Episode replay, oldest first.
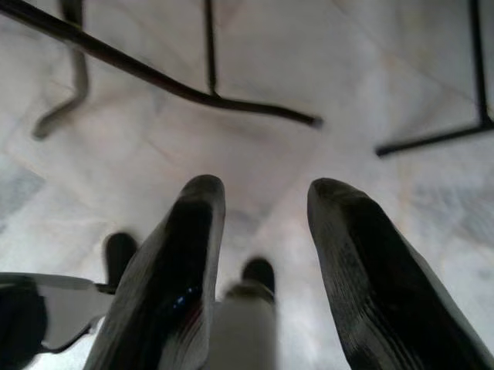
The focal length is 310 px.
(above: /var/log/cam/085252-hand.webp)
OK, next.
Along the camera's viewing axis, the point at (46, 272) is 0.677 m out.
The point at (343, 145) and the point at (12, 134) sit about 0.762 m from each other.
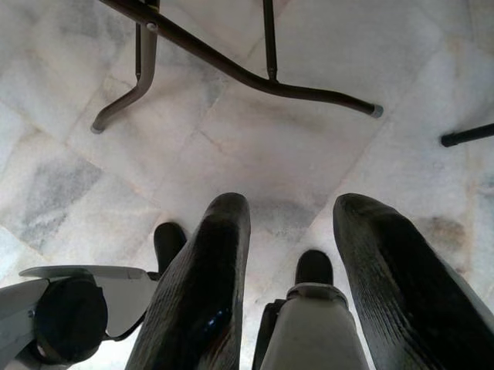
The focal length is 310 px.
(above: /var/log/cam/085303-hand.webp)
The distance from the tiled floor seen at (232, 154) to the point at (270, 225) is 0.172 m.
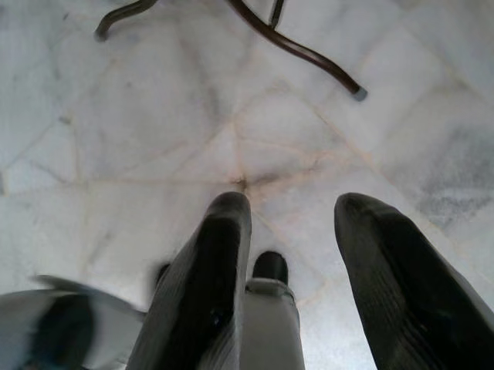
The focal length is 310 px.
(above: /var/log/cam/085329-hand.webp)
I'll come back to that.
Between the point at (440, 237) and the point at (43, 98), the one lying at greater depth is the point at (43, 98).
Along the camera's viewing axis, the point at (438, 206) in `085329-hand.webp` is 0.616 m out.
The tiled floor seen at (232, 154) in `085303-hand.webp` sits 0.681 m from the camera.
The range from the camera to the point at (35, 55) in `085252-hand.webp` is 0.787 m.
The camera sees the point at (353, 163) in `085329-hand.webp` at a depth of 0.644 m.
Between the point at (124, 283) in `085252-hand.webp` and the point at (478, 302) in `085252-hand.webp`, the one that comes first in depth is the point at (124, 283) in `085252-hand.webp`.
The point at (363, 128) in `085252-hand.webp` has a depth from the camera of 0.666 m.
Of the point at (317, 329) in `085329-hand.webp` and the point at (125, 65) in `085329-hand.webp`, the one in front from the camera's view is the point at (317, 329) in `085329-hand.webp`.
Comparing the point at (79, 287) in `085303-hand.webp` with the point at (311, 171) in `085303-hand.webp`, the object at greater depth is the point at (311, 171) in `085303-hand.webp`.
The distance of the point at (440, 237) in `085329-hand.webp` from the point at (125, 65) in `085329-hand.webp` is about 0.813 m.
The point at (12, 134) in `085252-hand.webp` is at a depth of 0.730 m.
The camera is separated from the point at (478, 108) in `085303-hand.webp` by 0.616 m.
